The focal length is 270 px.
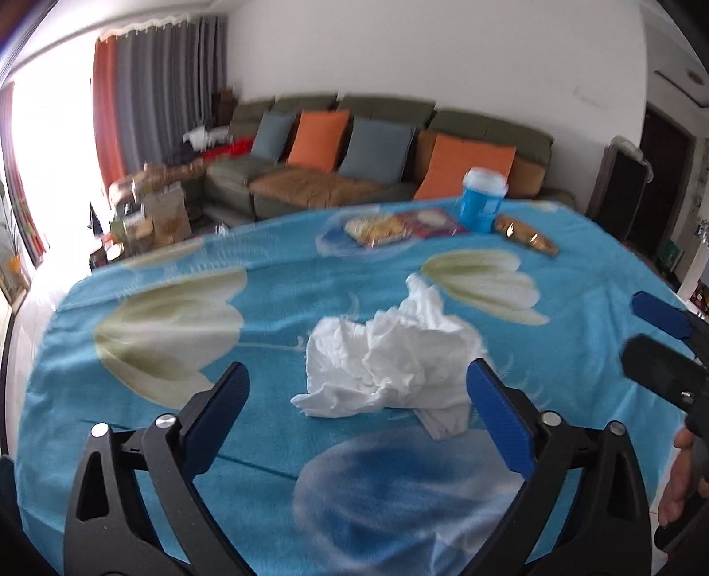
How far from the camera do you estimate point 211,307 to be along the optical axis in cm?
19.6

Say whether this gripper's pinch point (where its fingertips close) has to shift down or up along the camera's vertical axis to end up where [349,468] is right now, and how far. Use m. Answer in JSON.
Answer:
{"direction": "down", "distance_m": 0.059}

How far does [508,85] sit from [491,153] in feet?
1.881

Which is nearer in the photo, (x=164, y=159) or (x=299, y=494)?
(x=299, y=494)

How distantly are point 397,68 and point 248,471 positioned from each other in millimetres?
2048

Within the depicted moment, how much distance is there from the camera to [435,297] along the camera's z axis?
180 mm

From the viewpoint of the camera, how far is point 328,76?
5.672ft

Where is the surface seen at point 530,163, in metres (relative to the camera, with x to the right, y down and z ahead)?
(0.825, -0.584, 1.009)

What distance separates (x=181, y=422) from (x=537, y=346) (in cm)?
23.5

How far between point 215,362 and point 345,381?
3.60 inches

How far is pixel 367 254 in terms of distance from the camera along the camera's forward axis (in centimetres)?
26.9

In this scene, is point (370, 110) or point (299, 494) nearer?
point (299, 494)

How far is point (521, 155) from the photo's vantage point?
1.051 meters

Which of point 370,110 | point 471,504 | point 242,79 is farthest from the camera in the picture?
point 242,79

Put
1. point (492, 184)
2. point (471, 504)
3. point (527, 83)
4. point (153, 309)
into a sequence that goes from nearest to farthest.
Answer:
point (471, 504) → point (153, 309) → point (492, 184) → point (527, 83)

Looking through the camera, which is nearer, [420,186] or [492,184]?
[492,184]

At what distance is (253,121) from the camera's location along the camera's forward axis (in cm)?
204.7

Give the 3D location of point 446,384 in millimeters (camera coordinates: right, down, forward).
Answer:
(49, 55, 138)

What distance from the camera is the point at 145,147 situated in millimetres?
2158

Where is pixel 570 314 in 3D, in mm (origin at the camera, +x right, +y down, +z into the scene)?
(215, 30, 212)

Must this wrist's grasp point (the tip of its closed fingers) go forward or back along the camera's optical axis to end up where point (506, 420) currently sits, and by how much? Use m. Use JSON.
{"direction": "back", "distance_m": 0.061}

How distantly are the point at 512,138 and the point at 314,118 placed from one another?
1.226 meters

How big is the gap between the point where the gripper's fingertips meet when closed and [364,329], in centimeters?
3.0

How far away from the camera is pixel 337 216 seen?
321 mm

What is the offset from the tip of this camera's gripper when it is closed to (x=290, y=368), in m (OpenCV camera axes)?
(-0.042, 0.018, 0.033)

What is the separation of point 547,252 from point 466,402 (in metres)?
0.267

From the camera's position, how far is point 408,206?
361mm
